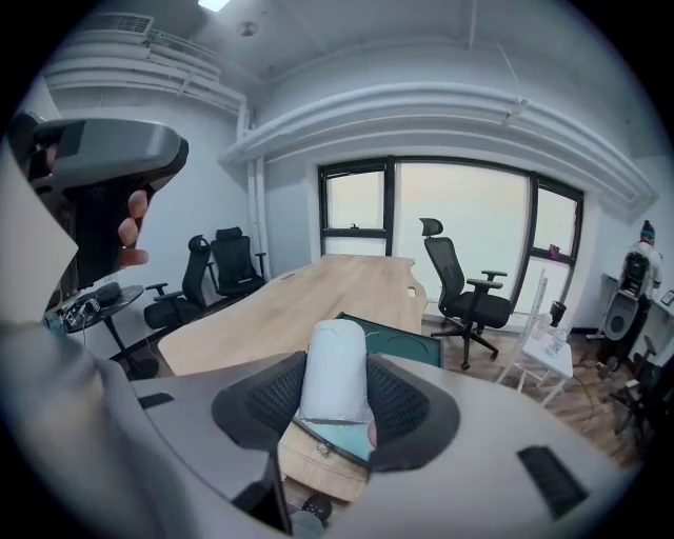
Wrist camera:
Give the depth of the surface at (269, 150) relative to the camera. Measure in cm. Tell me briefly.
Roughly 152.0 centimeters.

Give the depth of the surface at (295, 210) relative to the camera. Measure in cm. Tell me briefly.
Roughly 194.2 centimeters.

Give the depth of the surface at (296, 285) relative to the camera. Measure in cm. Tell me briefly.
Roughly 76.8 centimeters.

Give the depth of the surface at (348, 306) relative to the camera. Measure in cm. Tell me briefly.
Roughly 56.9 centimeters.

